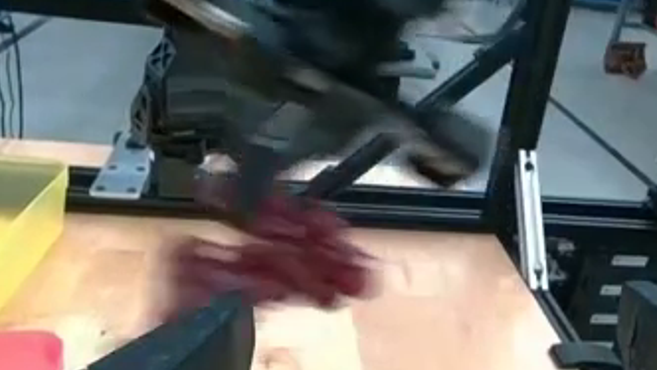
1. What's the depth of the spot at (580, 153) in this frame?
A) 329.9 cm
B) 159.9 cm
A)
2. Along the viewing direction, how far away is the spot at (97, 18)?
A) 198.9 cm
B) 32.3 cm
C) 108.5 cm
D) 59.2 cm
C)
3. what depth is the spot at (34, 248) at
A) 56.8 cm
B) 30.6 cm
A)
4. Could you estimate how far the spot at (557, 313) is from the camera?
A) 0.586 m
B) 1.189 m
A)
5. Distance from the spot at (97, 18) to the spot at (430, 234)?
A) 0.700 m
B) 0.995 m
A)
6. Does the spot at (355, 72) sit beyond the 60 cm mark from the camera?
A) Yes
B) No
B)
